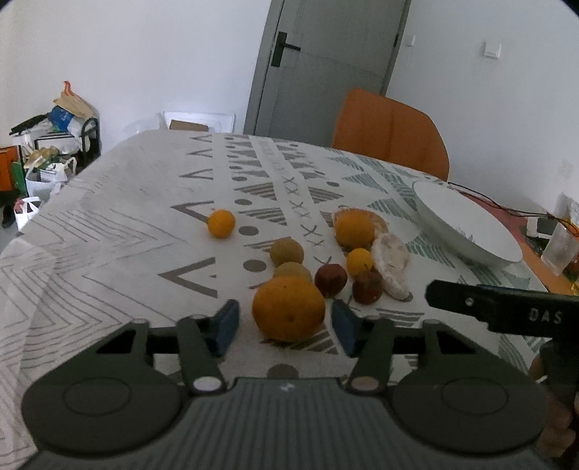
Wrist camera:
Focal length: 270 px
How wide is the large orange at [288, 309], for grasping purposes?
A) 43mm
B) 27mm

A

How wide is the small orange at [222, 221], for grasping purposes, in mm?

24mm

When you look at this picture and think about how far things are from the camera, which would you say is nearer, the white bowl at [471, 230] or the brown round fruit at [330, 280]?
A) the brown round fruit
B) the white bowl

A

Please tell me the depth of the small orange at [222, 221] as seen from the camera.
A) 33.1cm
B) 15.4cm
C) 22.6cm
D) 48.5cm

C

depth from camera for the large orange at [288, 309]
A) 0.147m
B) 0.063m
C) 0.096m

A

